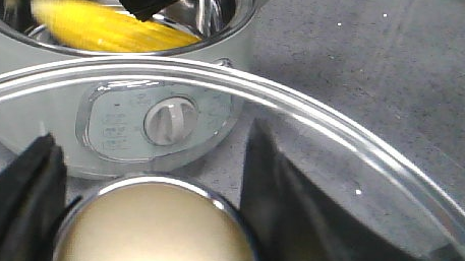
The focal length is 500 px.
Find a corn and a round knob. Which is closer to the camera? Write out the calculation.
Corn: pixel (85, 25), depth ≈ 43.3 cm
Round knob: pixel (171, 120), depth ≈ 34.4 cm
Compare the depths: 34.4 < 43.3
Closer: round knob
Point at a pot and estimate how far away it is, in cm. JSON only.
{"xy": [121, 128], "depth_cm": 34.1}
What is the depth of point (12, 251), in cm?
8.3
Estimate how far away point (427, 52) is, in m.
0.613
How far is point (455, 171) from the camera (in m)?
0.448
